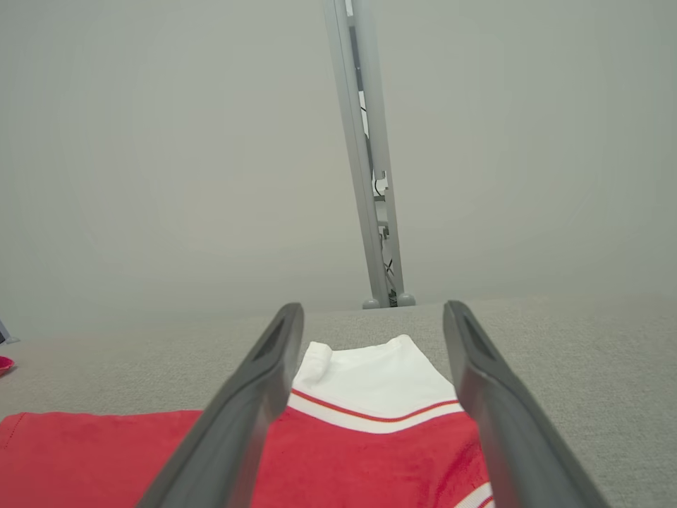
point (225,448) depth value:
0.066m.
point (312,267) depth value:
0.749m.
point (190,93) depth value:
0.658m.
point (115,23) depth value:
0.631m.
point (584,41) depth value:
0.521m.
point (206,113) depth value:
0.668m.
